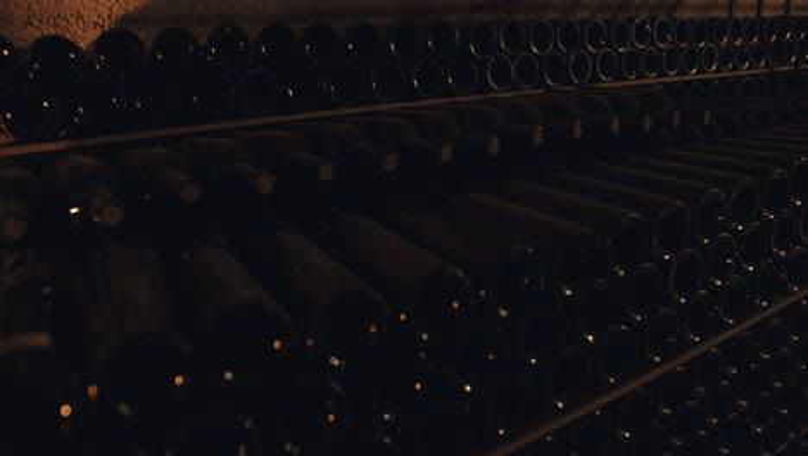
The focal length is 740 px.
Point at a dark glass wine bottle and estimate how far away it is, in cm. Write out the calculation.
Position in the image: (404, 280)
Endpoints: (332, 215), (460, 329)
Span in pixels = sqrt((460 - 332)**2 + (329 - 215)**2) = 171 px
Real span ~ 17.0 cm
Distance from the camera = focal length * real span / span in pixels = 740 * 17.0 / 171 = 73.6 cm
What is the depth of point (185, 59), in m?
0.949
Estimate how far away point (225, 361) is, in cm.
62.9
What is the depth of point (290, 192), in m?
0.824
